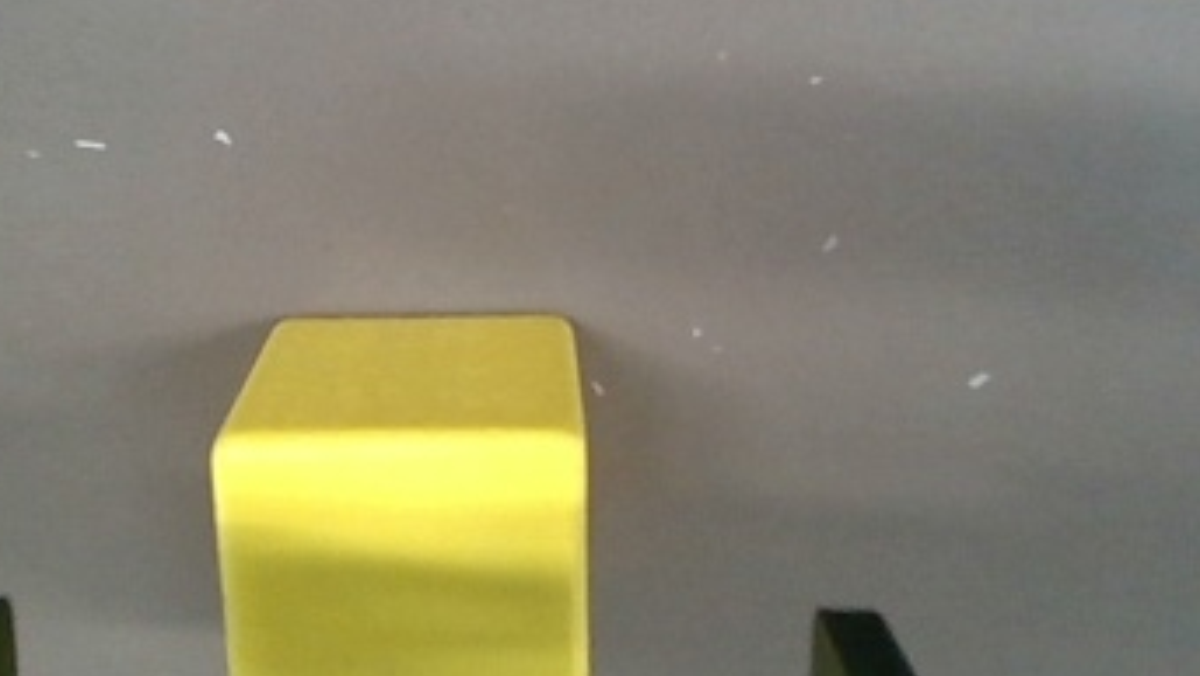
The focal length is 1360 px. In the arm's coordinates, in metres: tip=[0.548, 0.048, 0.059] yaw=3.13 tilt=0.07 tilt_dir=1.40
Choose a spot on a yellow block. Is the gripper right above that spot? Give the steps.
Yellow block: at (407, 534)
Spot straight below the gripper: (434, 582)
Offset right in the image ~ -0.003 m
Offset up in the image ~ 0.007 m
Image right, in the arm's axes = (cos(yaw), sin(yaw)) = (cos(3.13), sin(3.13)) = (-1.000, 0.012)
Image up, in the arm's axes = (-sin(yaw), cos(yaw)) = (-0.012, -1.000)
Move = offset right * image right + offset up * image up = -0.003 * (-1.000, 0.012) + 0.007 * (-0.012, -1.000) = (0.003, -0.007) m
New position = tip + move = (0.548, 0.048) + (0.003, -0.007) = (0.551, 0.041) m
Length of the move = sqrt(0.003**2 + (-0.007)**2) = 0.008 m
Lined up (within 0.02 m)? 0.008 < 0.02, so yes
